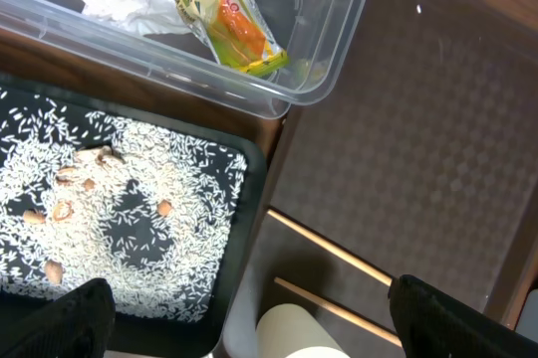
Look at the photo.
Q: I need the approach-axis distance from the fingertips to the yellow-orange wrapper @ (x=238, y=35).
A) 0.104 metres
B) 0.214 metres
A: B) 0.214 metres
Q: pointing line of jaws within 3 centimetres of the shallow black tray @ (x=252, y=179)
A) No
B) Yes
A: A) No
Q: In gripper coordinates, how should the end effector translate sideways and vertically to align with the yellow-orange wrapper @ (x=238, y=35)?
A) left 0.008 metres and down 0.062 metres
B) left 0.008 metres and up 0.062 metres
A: B) left 0.008 metres and up 0.062 metres
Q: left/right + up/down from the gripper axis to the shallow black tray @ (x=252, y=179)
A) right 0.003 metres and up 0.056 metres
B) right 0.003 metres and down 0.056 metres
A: B) right 0.003 metres and down 0.056 metres
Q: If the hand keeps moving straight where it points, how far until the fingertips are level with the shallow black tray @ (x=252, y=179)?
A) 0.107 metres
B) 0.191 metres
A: B) 0.191 metres
